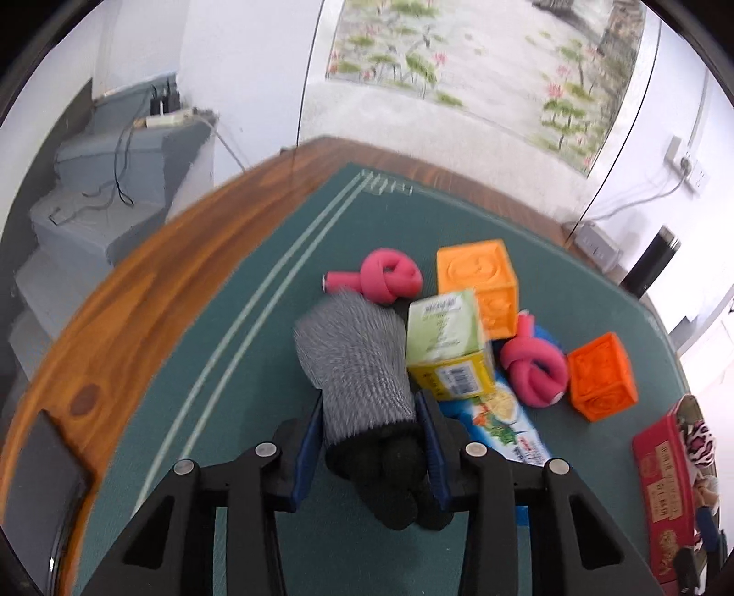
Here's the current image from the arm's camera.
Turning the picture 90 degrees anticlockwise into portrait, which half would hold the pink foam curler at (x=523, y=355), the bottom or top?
top
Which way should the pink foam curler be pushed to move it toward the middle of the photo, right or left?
left
